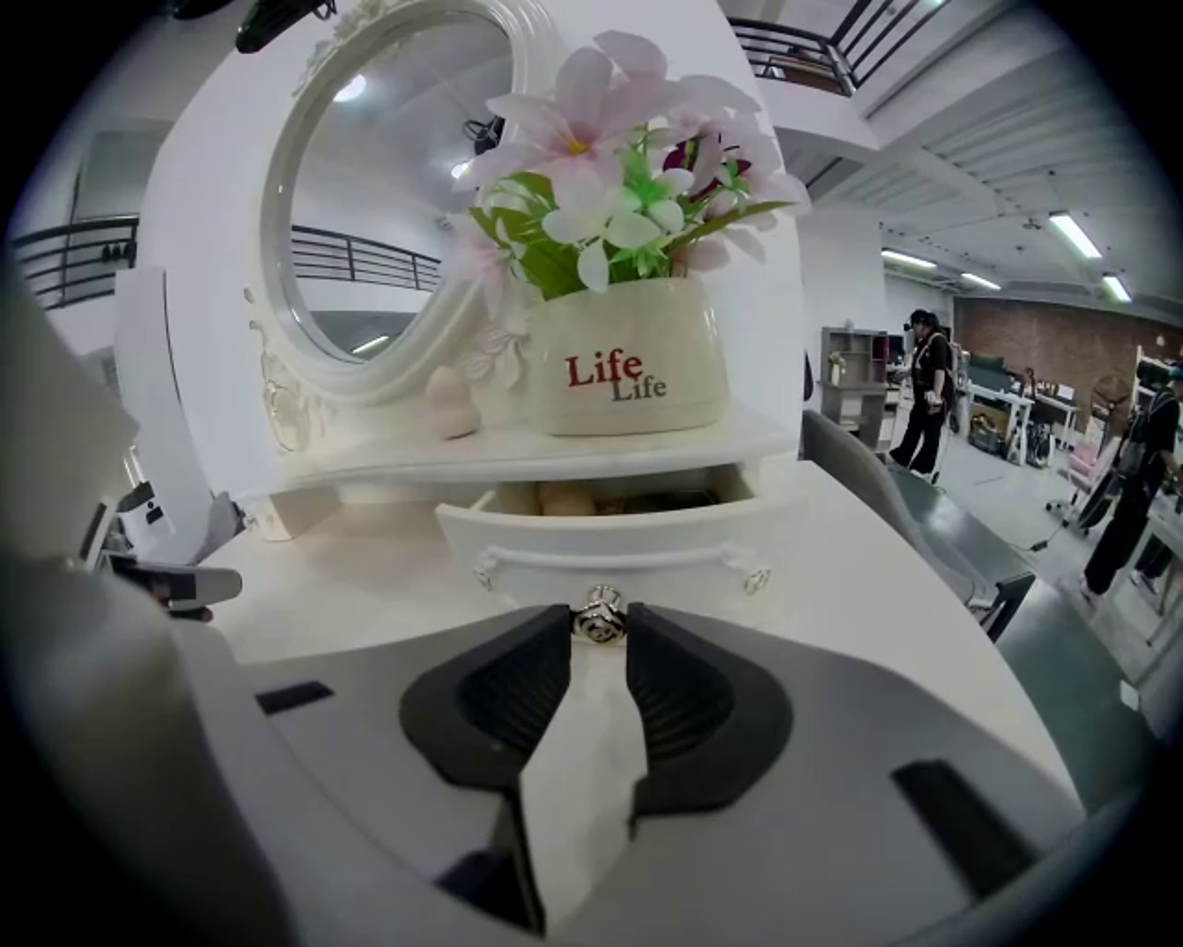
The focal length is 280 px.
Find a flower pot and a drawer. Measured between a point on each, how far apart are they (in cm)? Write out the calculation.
Flower pot: at (625, 359), depth ≈ 12.9 cm
Drawer: at (708, 561), depth ≈ 11.0 cm
Offset in the image plane ≈ 9.7 cm
Depth offset = 12.9 - 11.0 = 1.9 cm
Distance = √(offset in the image plane² + depth offset²) = √(9.7² + 1.9²) = 9.9 cm
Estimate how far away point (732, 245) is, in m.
0.137
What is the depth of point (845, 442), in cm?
29.5
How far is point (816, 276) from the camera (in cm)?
215.3
